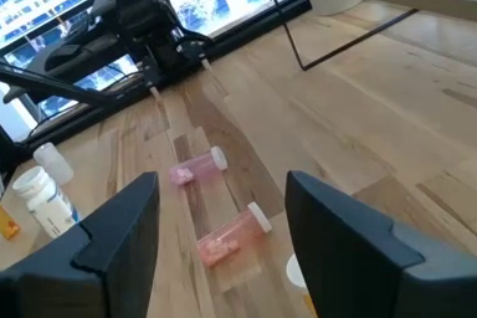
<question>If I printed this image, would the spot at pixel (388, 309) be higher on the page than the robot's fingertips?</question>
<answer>no</answer>
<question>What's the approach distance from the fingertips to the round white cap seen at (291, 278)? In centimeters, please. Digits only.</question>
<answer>12.5</answer>
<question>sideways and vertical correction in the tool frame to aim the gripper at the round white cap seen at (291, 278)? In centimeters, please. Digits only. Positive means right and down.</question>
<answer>[5.8, 14.4]</answer>
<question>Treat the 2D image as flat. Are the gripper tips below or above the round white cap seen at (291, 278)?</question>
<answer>above</answer>
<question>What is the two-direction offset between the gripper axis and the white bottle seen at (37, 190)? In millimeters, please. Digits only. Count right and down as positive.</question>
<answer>[-180, 173]</answer>
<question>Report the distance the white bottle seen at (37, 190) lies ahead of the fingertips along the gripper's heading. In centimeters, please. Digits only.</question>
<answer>29.1</answer>
